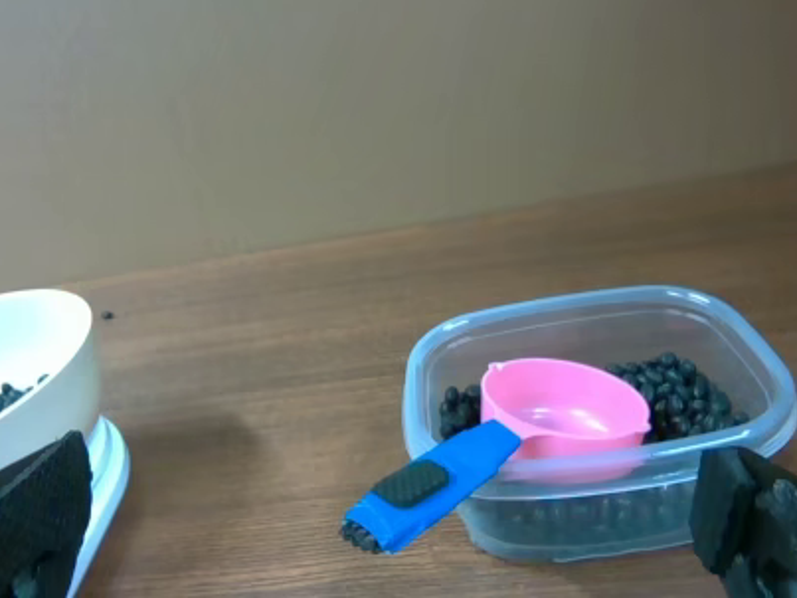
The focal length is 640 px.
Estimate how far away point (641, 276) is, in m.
0.479
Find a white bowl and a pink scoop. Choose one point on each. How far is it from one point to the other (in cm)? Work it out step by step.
White bowl: at (10, 337), depth ≈ 40.1 cm
Pink scoop: at (574, 410), depth ≈ 30.1 cm
Gap across the image ≈ 32.8 cm
Depth gap = 40.1 - 30.1 = 10.0 cm
Total distance = √(gap across the image² + depth gap²) = √(32.8² + 10.0²) = 34.3 cm
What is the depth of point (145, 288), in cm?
61.8
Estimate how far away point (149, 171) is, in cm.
60.8
